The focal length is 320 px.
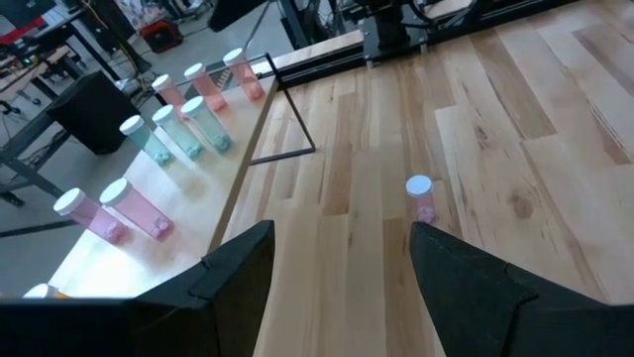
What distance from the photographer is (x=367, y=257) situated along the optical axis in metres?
0.381

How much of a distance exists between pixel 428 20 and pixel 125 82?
400.1 cm

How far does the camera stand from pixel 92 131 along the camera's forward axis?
2.903 meters

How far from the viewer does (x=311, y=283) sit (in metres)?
0.387

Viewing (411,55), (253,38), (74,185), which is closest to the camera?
(411,55)

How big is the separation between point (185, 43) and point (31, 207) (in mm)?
2692

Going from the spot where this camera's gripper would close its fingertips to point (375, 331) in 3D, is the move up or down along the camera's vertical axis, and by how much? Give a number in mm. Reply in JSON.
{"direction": "down", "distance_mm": 133}

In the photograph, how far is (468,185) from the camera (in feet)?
1.289

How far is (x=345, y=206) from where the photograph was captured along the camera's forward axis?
1.458ft

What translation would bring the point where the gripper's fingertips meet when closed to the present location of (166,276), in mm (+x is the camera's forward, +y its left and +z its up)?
(163, 140, -62)

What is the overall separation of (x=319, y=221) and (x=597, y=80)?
0.419 metres

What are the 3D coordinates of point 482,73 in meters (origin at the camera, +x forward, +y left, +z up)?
(0.521, -0.268, 0.175)

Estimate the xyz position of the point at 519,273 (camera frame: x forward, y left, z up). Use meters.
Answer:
(0.070, -0.044, -0.020)

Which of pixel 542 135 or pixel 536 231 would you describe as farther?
pixel 542 135

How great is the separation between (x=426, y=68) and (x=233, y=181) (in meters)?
0.440

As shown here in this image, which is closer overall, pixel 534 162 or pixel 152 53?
pixel 534 162

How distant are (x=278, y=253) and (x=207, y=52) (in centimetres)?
381.6

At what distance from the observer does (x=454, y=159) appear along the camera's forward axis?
1.402 feet

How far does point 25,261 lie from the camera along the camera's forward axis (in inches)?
90.21

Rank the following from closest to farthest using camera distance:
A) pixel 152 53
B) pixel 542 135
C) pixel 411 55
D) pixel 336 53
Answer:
pixel 542 135 < pixel 411 55 < pixel 336 53 < pixel 152 53

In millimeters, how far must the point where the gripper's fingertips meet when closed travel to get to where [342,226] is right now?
318

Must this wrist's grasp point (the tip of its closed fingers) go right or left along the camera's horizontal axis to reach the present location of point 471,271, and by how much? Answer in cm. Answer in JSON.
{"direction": "right", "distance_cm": 2.4}

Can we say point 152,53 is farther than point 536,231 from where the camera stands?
Yes

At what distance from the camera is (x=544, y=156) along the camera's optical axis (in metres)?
0.380

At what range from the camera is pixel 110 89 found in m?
3.100

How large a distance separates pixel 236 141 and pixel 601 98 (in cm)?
46.1

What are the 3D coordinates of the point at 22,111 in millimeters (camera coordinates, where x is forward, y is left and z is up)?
(3252, 3042, 710)
